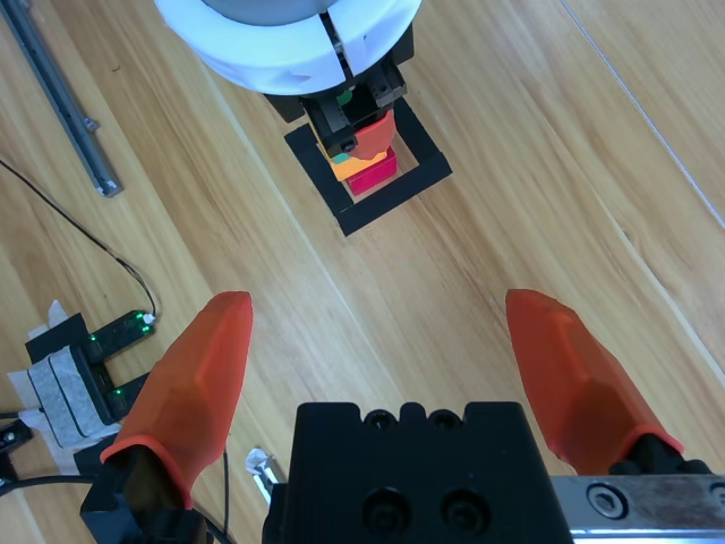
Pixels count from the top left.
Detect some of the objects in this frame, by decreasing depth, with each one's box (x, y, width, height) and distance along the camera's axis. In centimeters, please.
1. grey metal rail: [0, 0, 122, 197], 37.4 cm
2. black square frame: [285, 99, 167, 138], 36.4 cm
3. black electronic device: [26, 311, 129, 114], 35.7 cm
4. red block: [347, 147, 51, 49], 34.4 cm
5. orange block: [330, 151, 57, 30], 31.5 cm

